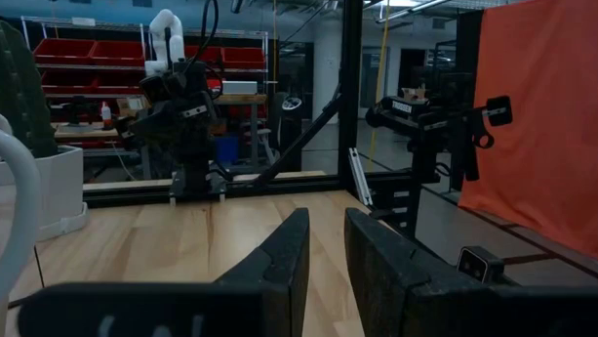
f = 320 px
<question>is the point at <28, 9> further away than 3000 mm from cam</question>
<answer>yes</answer>
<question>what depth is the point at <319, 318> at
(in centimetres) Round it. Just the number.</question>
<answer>36</answer>
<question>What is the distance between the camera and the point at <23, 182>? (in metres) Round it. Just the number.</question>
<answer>0.11</answer>
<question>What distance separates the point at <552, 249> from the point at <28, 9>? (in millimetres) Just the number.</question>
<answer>6086</answer>
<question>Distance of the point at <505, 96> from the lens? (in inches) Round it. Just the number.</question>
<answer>25</answer>
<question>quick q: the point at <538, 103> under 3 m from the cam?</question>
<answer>yes</answer>
